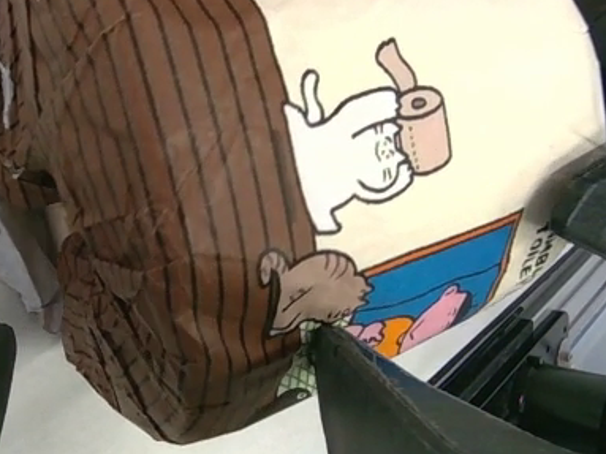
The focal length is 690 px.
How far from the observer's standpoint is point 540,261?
17.3cm

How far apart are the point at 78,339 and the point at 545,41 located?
11.7 centimetres

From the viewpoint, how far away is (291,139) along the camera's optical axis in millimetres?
120

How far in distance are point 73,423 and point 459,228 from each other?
0.443 feet

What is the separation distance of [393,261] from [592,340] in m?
0.609

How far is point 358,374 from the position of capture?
0.116m

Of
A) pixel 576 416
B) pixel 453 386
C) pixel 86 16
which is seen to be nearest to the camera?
pixel 86 16

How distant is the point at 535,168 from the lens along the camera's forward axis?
0.156 metres

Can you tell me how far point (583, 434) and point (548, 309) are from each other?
0.127 m

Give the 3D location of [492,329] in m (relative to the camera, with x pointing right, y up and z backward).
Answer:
(0.126, -0.071, -0.493)

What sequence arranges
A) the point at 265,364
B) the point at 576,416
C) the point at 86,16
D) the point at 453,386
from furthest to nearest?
1. the point at 576,416
2. the point at 453,386
3. the point at 265,364
4. the point at 86,16

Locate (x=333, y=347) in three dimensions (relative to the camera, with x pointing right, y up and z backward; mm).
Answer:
(5, -23, -131)

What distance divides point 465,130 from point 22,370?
138mm

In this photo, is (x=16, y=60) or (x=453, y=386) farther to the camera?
(x=453, y=386)

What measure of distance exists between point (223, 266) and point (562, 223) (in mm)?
77

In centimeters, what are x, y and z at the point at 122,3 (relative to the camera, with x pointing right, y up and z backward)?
(-2.9, 3.6, -10.8)

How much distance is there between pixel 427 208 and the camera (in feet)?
0.460

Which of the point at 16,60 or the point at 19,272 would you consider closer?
the point at 16,60

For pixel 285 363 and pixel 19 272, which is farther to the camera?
pixel 19 272

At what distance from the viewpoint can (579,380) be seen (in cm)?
49.7

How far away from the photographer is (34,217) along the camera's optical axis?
15.0 cm

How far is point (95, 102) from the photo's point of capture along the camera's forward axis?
0.362ft

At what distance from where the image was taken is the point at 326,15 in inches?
4.90
